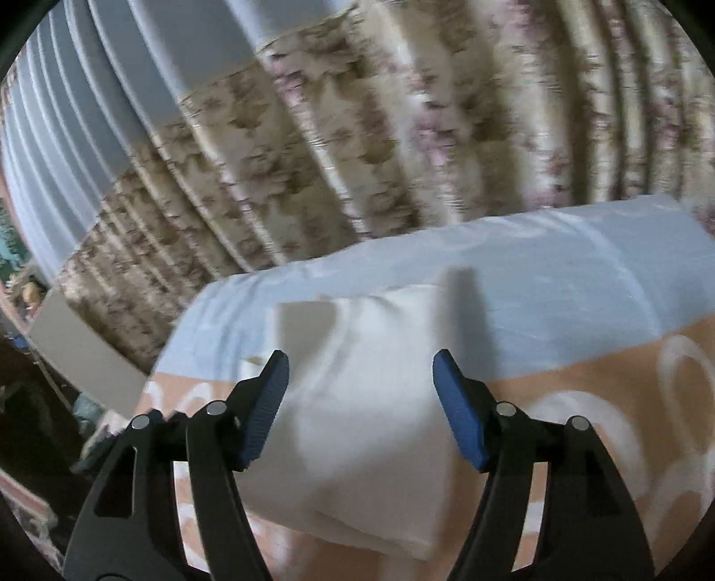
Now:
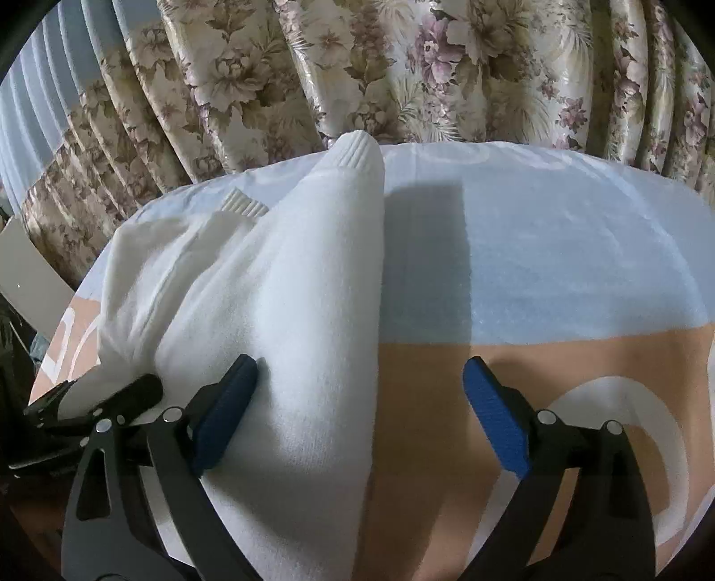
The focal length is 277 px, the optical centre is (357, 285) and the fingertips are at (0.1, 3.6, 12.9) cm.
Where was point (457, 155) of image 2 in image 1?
[463, 239]
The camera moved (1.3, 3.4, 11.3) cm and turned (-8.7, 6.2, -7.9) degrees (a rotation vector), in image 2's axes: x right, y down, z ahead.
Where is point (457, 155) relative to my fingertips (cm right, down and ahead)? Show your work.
Same point in image 1: (463, 239)
Lens distortion: too large to triangulate
Depth by eye: about 24.7 cm
Right of the camera: about 10.2 cm
Down from the camera: about -13.3 cm
From the fingertips = (right, down, depth) - fingertips = (10.2, -13.3, 24.7) - (0.1, 3.6, 12.9) = (10.1, -16.9, 11.8) cm
If I closed now, would that point be between the fingertips? no
